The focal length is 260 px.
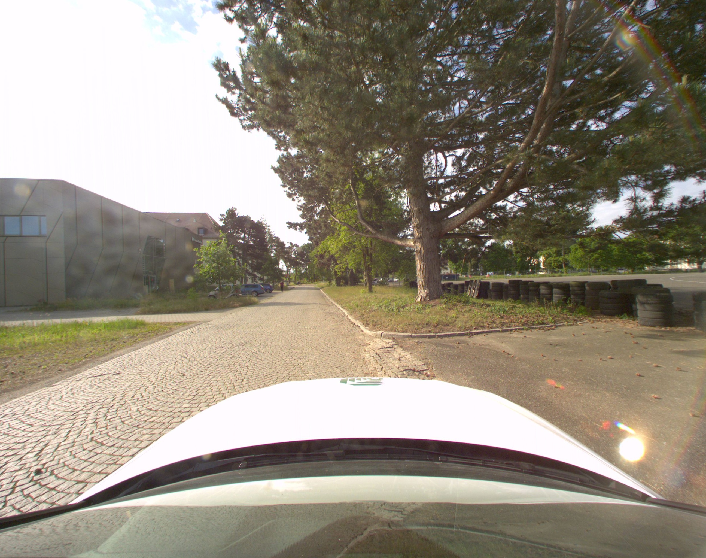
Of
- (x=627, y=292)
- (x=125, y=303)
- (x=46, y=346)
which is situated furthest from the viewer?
(x=125, y=303)

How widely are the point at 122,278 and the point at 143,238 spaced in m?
5.84

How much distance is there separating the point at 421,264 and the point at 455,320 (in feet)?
11.4

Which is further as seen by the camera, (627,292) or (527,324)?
(627,292)

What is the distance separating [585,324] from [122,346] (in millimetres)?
12435

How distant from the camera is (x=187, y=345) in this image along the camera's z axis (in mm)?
6633

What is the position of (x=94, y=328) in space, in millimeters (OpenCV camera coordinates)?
(-9793, 1859, 9805)

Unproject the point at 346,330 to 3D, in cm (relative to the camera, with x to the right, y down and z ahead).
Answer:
(-33, 156, 789)

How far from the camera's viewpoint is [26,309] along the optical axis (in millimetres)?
17377

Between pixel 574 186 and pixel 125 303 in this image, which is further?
pixel 125 303

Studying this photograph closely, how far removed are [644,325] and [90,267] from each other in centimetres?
3570

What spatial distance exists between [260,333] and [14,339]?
763 centimetres

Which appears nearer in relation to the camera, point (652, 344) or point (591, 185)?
point (591, 185)

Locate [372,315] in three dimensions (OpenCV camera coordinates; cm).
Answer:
(51, 135, 938)

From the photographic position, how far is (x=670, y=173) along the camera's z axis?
160 inches

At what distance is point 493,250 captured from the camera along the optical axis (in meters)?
14.7

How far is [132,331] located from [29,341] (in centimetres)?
240

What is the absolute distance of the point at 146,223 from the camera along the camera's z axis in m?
32.1

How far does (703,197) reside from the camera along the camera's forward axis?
8.02 meters

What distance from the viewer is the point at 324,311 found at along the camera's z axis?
13.0 m

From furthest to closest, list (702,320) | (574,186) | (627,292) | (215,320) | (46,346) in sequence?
(215,320)
(627,292)
(46,346)
(702,320)
(574,186)

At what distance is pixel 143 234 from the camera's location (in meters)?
31.2

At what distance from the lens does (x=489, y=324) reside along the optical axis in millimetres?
7123
